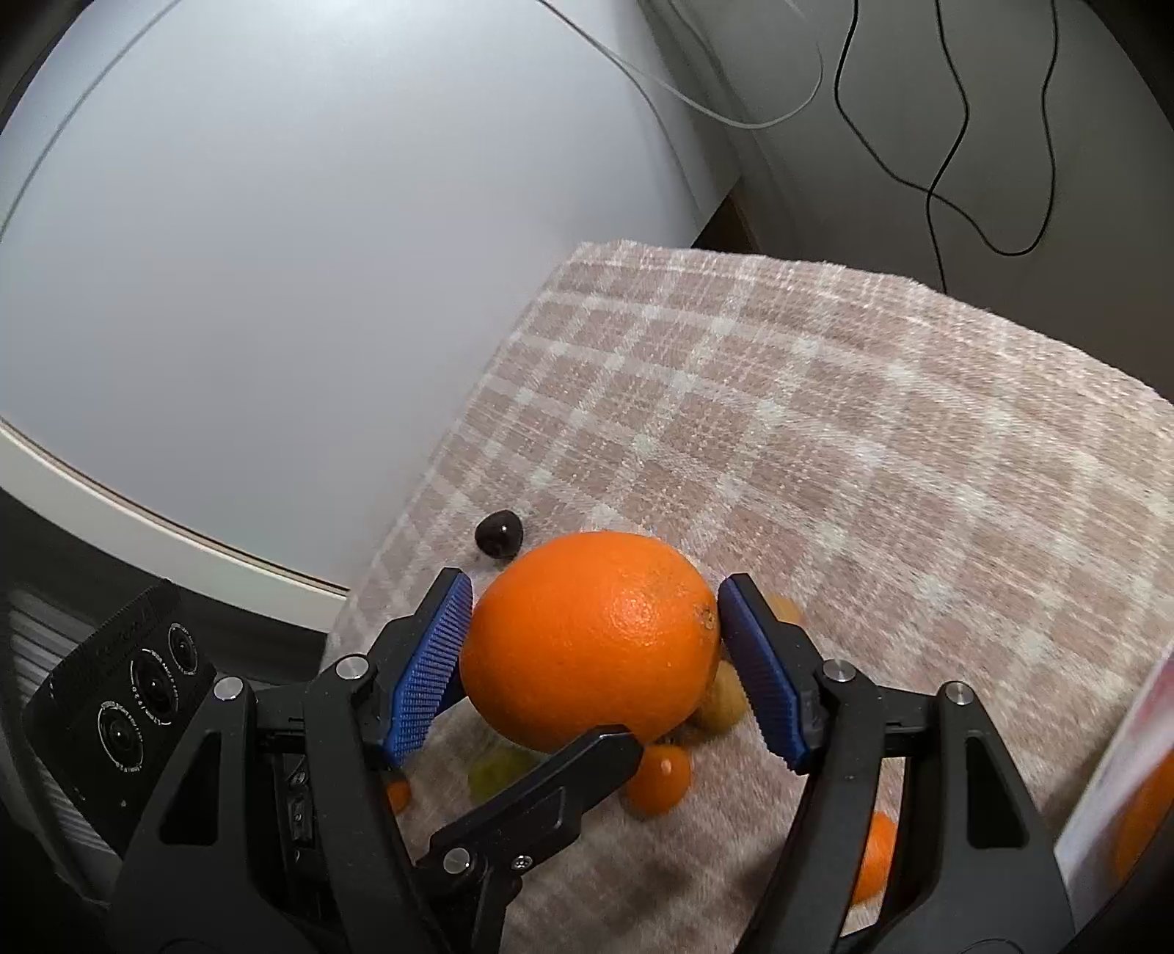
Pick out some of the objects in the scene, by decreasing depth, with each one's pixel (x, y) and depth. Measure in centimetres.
- dark round fruit: [500, 535], 22.3 cm
- light brown round fruit: [724, 704], 13.4 cm

